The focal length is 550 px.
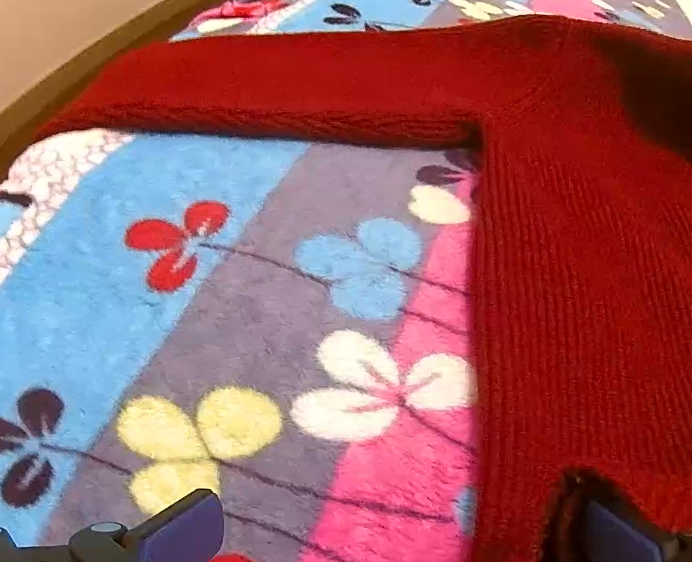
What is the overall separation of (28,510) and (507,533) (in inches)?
7.65

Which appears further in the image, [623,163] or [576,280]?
[623,163]

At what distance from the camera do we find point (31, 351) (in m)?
0.229

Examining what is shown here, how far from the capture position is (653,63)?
0.385 meters

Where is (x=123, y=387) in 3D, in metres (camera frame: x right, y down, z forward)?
(-0.098, 0.043, 0.224)

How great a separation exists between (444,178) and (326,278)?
0.122 meters

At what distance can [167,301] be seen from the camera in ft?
0.843

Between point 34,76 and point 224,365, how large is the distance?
125.5cm

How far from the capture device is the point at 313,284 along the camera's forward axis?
0.904 ft

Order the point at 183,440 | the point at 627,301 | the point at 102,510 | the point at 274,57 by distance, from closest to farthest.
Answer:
the point at 102,510 < the point at 183,440 < the point at 627,301 < the point at 274,57

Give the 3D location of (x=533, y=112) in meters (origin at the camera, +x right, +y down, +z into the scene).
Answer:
(0.138, -0.131, 0.387)

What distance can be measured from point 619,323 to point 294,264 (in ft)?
0.562

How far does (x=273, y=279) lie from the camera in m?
0.274

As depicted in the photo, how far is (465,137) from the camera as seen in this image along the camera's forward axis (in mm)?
371

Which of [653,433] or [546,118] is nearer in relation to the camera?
[653,433]

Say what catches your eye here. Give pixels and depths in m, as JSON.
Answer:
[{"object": "flowered fleece blanket", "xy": [140, 283], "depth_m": 0.262}, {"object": "dark red knit sweater", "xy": [640, 283], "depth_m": 0.275}]

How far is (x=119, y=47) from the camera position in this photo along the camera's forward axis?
1.370 m

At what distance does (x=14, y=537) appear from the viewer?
17.3 cm
